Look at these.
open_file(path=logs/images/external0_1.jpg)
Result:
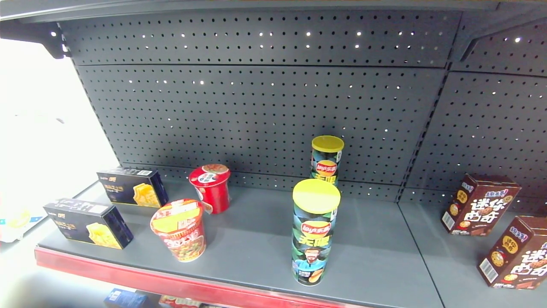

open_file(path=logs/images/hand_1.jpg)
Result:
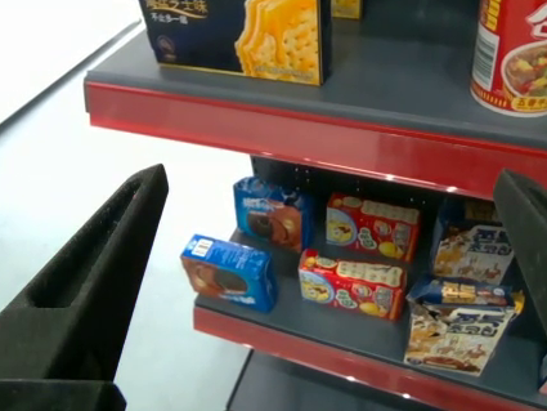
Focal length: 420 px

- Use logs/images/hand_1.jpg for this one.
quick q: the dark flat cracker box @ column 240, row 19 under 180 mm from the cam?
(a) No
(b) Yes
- (a)
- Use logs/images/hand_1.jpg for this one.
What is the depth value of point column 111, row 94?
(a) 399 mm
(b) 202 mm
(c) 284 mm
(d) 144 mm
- (a)
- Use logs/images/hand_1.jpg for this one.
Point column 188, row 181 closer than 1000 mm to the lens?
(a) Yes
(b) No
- (b)
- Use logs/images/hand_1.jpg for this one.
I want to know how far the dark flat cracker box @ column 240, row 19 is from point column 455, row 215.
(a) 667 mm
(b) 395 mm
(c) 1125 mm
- (b)
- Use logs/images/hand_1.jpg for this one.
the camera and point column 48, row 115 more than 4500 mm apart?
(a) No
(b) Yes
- (a)
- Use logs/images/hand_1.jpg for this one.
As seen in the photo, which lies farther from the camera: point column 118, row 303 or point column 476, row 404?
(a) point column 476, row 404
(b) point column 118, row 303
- (a)
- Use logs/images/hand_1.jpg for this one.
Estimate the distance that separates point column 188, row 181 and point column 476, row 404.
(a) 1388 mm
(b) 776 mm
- (a)
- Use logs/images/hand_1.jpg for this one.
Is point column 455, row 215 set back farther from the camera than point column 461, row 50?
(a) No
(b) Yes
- (b)
